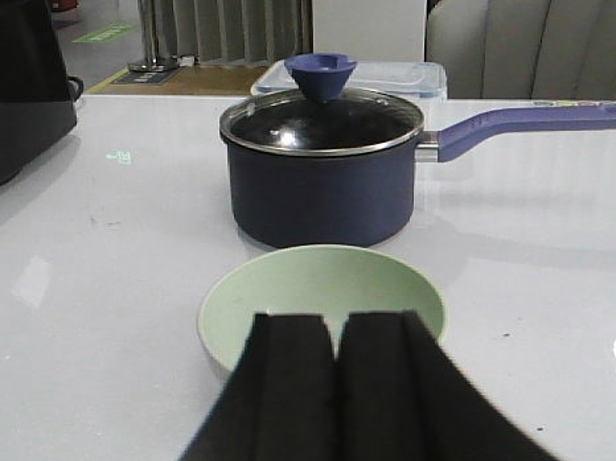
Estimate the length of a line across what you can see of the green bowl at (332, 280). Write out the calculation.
Real size ~ 13.5 cm
Opposite edges: (199, 321), (428, 281)
Apparent size = sqrt((428 - 199)**2 + (321 - 281)**2) = 232 px
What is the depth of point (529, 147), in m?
0.737
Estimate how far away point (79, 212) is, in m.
0.596
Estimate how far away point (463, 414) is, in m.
0.085
